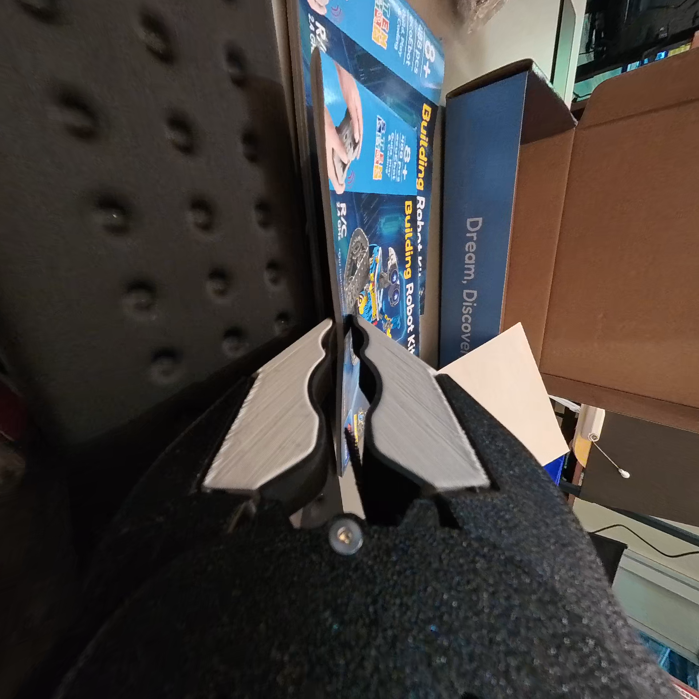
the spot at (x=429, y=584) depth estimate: 0.046 metres.
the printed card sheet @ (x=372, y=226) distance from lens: 0.168 metres.
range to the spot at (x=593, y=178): 0.333 metres.
